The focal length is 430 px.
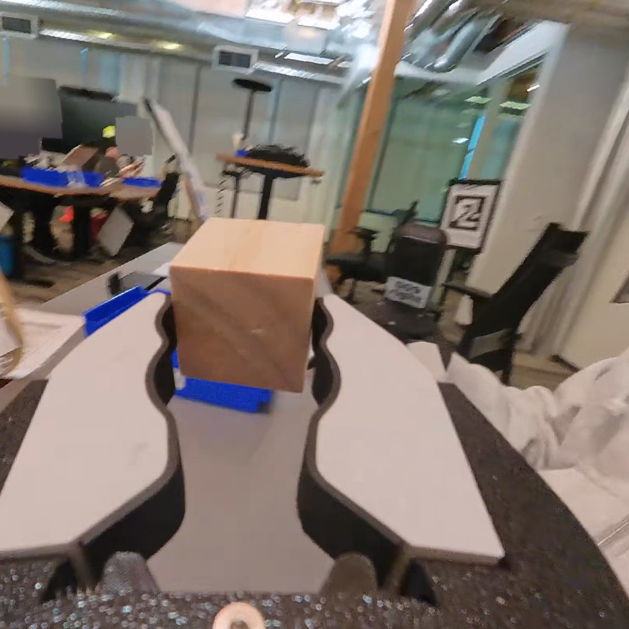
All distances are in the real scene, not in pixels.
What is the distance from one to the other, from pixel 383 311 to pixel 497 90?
540.7 cm

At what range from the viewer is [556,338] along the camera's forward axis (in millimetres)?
4032

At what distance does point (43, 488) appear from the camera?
0.200ft

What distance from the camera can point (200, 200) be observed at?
4.571 feet

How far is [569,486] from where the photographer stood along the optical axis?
0.434m

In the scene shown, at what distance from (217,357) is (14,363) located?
0.440 metres

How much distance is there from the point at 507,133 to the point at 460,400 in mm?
5774

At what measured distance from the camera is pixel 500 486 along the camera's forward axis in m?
0.074

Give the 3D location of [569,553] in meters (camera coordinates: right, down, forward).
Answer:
(0.034, 0.034, 0.066)

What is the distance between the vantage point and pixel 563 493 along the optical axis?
1.417ft

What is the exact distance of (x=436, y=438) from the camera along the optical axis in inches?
3.22

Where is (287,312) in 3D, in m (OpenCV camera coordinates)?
(-0.008, 0.000, 0.115)

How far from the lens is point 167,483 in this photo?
0.066 meters

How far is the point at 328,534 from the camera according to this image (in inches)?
2.83

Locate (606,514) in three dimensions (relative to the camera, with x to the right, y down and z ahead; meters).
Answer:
(0.221, 0.159, 0.376)
